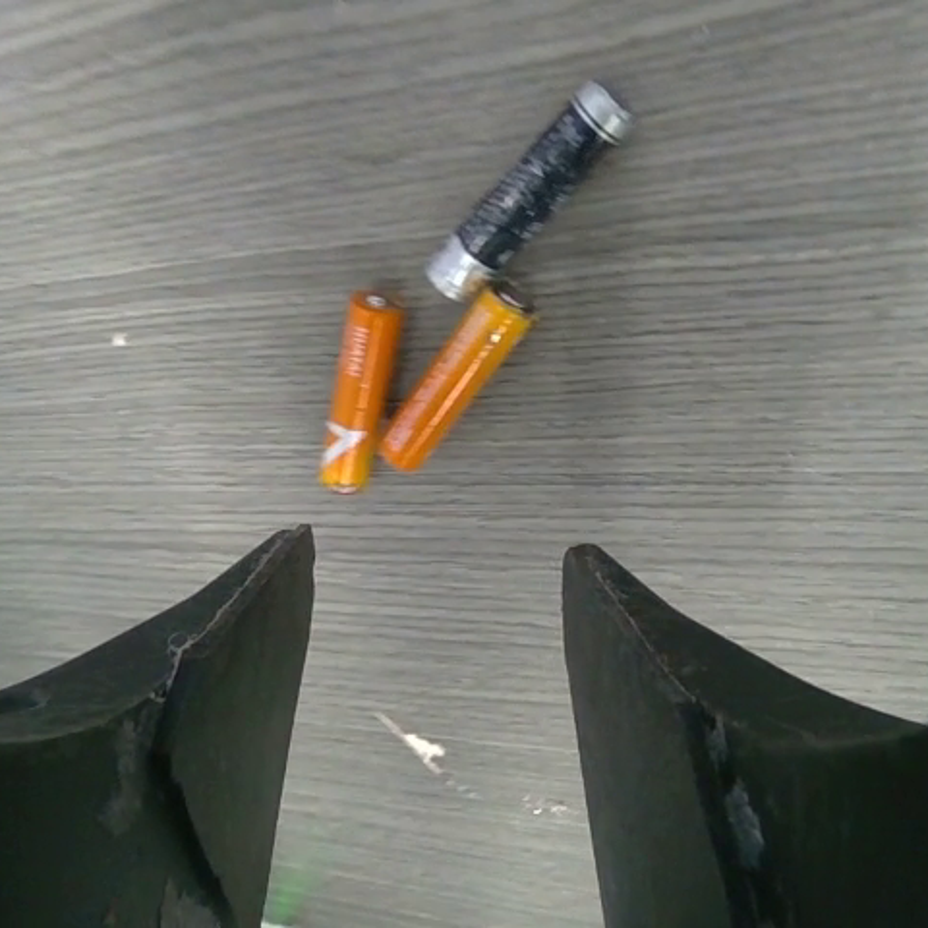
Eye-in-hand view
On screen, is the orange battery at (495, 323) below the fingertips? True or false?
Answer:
False.
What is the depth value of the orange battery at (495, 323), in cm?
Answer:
I'd say 14.8 cm.
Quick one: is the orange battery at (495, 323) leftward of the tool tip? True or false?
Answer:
false
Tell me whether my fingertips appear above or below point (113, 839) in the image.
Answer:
In the image, the fingertips are above point (113, 839).
